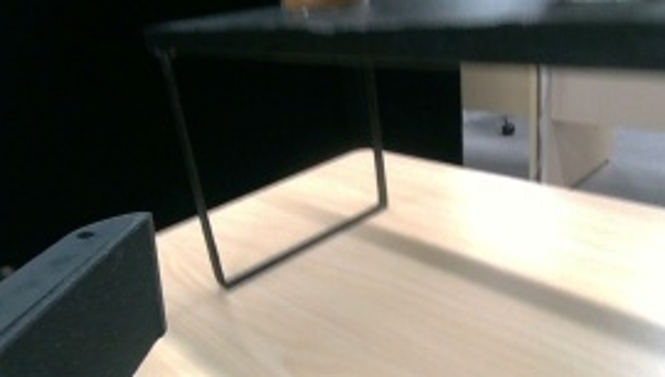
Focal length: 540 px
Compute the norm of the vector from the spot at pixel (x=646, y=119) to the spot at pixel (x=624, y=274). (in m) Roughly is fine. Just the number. 1.32
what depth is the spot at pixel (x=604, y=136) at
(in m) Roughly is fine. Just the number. 2.01
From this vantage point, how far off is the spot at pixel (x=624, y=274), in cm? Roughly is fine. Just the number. 38
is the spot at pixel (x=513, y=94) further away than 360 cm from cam no
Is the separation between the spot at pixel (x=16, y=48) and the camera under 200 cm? yes
